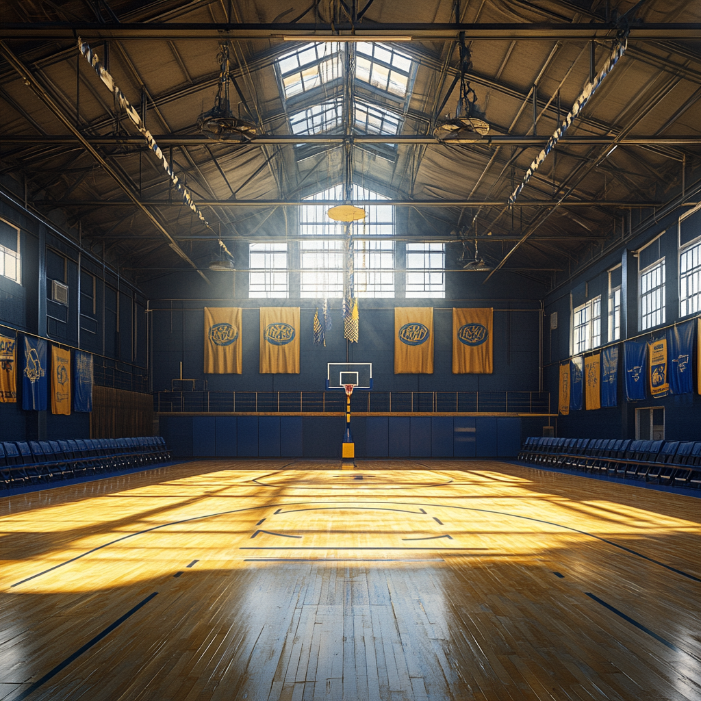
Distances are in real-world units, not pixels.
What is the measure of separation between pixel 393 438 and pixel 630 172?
13065 millimetres

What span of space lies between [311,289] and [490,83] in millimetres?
12882

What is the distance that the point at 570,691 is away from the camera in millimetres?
3029

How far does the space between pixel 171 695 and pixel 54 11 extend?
11.4 metres

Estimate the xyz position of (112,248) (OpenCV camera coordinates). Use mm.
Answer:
(-8673, -3706, 22562)

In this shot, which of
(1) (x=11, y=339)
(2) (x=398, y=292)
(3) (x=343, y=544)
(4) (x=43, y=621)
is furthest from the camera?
(2) (x=398, y=292)

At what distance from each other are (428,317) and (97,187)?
43.9ft

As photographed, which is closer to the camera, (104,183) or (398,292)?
(104,183)

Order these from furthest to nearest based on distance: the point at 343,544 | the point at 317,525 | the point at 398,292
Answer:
the point at 398,292 > the point at 317,525 > the point at 343,544

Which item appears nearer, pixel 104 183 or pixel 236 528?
pixel 236 528

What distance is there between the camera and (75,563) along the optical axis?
19.3ft

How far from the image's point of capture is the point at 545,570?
220 inches

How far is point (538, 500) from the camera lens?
433 inches

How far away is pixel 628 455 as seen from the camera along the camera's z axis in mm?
16062

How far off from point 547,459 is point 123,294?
16.7m

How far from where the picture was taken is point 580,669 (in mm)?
3301

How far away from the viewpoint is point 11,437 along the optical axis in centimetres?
1506

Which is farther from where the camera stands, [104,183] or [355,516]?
[104,183]

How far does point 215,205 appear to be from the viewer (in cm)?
1684

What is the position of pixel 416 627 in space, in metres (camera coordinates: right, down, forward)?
(0.43, 1.80, 4.03)

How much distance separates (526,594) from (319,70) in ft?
53.6

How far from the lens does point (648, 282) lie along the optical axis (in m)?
17.4

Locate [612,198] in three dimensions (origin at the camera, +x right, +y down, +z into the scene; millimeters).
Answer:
(7655, -4453, 18094)
